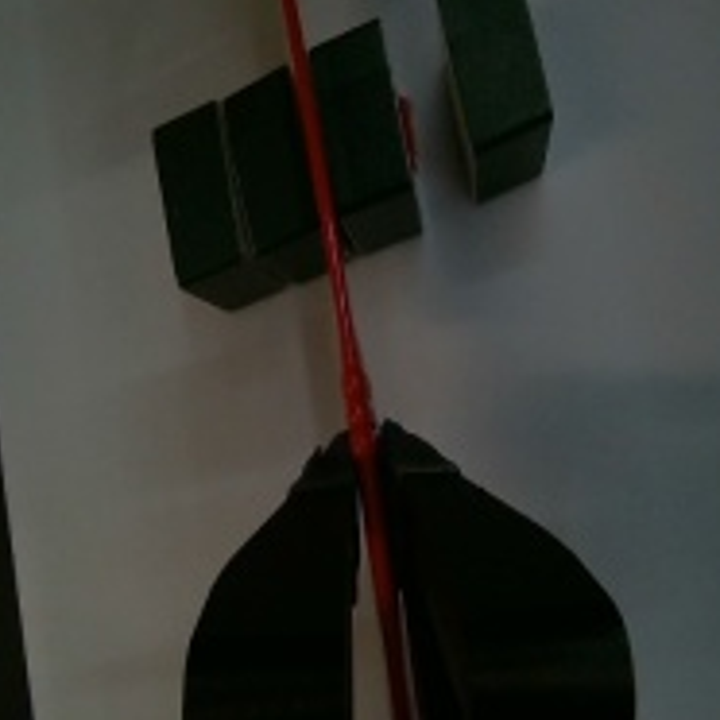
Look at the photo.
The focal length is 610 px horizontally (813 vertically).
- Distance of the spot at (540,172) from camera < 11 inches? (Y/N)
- Y
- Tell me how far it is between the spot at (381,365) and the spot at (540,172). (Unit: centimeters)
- My estimate is 6.7 centimeters.
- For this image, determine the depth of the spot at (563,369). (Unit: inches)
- About 7.4 inches from the camera.
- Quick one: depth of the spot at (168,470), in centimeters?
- 21.2 centimeters or so.
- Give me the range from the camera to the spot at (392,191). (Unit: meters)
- Approximately 0.162 meters.
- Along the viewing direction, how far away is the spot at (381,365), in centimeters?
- The depth is 20.0 centimeters.
